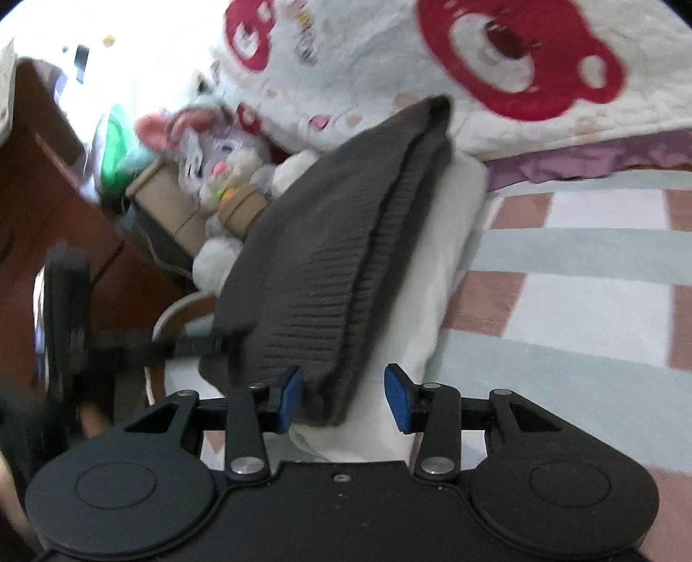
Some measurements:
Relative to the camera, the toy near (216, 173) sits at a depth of 55 centimeters.
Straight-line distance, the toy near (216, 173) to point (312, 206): 34 centimeters.
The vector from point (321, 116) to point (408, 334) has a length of 44 centimeters.
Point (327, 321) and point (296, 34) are 50 centimeters apart.
